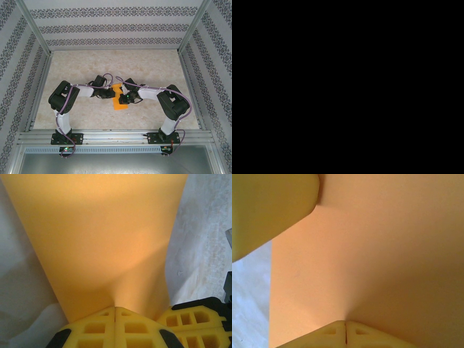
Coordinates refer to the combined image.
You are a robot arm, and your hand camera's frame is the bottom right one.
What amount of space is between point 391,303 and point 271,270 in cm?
6.5

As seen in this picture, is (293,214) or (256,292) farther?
(256,292)

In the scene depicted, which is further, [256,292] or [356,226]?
[256,292]

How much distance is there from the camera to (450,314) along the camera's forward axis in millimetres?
69

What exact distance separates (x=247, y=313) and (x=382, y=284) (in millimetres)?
97

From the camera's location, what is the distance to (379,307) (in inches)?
3.23

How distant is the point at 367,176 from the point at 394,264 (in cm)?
3.2

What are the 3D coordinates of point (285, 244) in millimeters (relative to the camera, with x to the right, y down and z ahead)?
(-29, -8, 98)

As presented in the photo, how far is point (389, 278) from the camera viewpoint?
7.7 cm

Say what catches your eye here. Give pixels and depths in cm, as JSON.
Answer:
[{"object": "paper", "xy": [413, 229], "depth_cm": 6.8}]

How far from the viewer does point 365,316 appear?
0.09m

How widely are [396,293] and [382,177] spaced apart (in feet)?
0.13

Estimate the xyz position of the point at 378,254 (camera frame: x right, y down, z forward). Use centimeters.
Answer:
(1.1, -0.2, 7.6)

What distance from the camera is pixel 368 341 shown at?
7.3 cm

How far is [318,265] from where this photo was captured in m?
0.09

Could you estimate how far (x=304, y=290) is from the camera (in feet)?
0.33

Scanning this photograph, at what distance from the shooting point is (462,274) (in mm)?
64

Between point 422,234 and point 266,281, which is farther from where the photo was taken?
point 266,281
